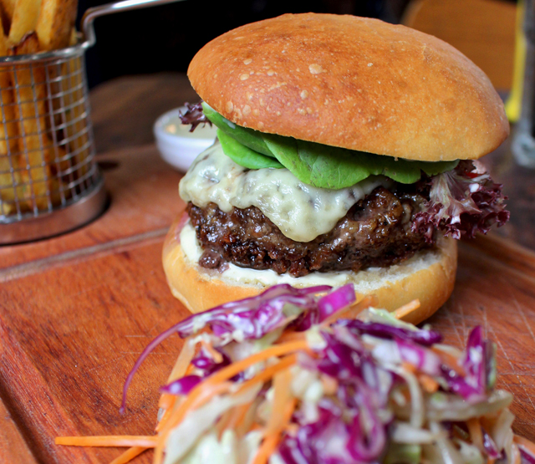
> What is the real-world size of the toasted top bun at (351, 86) at its longest in mm? Just the number.
107
> Looking at this photo, what's the depth of the melted cheese in mm? Just the number.
294
> Width of the burger please. In mm, please. Just the number.
108
